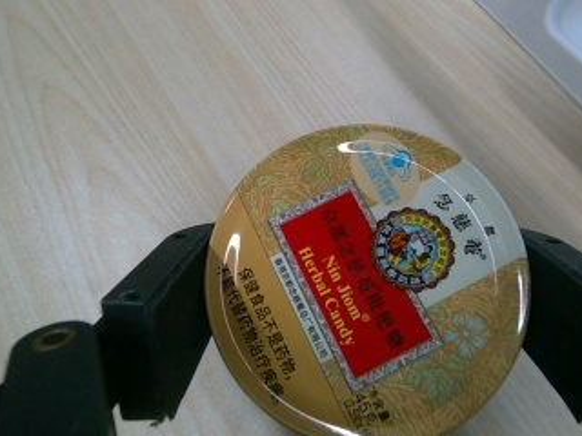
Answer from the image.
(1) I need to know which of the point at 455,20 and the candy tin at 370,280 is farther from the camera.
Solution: point at 455,20
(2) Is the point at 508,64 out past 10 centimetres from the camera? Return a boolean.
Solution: True
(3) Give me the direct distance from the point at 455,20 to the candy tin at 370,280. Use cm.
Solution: 13.0
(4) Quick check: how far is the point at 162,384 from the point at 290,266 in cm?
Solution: 3.0
